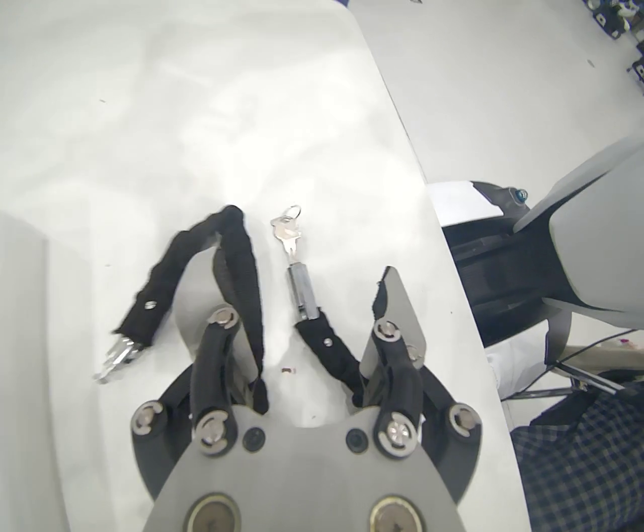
Seen from the camera, the surface at (349, 121) lies at a depth of twenty-nine centimetres.
The range from the camera to the table @ (150, 126) is twenty-three centimetres.
The estimated distance from the table @ (150, 126) to the surface at (480, 396) is forty-three centimetres.
The straight-line distance between the surface at (349, 121) and the surface at (94, 285) is thirty-one centimetres.
Measured from the camera, the surface at (94, 285) is eighteen centimetres away.
The nearer to the camera, of the surface at (351, 82) and the surface at (383, 55), is the surface at (351, 82).
Between the surface at (480, 396) and the surface at (406, 105), the nearer to the camera turns out to be the surface at (480, 396).
